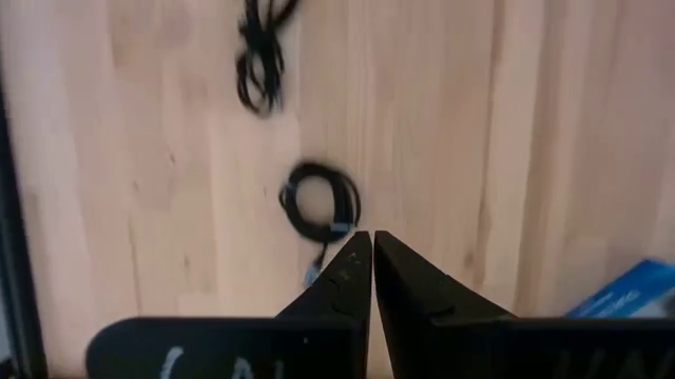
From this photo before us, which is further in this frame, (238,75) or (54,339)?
(54,339)

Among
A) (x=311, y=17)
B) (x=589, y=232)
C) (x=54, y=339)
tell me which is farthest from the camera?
(x=54, y=339)

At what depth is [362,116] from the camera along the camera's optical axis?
342 millimetres

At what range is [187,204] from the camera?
0.36 metres

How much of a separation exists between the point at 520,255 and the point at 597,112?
0.16 meters

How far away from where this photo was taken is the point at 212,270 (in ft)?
1.20

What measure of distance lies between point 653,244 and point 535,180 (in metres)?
0.15

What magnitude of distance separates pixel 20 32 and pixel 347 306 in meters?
0.45

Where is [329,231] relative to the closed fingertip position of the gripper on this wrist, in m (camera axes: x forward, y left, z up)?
(0.241, 0.021, -0.020)

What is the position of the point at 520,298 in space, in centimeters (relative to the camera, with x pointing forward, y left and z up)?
(36.6, -19.5, -11.4)

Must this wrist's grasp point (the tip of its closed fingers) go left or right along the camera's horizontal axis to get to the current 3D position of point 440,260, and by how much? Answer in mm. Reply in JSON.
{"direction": "right", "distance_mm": 96}

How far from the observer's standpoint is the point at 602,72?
333 mm

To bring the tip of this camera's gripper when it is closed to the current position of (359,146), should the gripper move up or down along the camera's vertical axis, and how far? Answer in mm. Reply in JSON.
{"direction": "up", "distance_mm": 65}

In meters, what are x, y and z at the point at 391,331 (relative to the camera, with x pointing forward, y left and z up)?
(0.083, -0.013, -0.034)

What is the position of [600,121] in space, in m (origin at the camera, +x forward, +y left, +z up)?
(0.339, -0.262, 0.072)

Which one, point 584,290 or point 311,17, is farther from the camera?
point 584,290

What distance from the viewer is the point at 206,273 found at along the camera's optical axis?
366 mm

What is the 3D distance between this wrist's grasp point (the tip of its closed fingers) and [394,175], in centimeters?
24.7

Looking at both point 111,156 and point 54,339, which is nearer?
point 111,156

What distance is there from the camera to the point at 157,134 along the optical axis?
1.137ft

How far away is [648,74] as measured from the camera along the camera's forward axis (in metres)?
0.33

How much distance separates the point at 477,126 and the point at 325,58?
0.17 metres

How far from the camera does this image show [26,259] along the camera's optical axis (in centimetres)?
36.3

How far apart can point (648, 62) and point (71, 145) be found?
58.5 cm

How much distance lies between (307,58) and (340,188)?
133mm

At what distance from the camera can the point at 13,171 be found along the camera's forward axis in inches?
13.74

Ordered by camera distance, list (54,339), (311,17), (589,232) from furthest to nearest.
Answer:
(54,339)
(589,232)
(311,17)
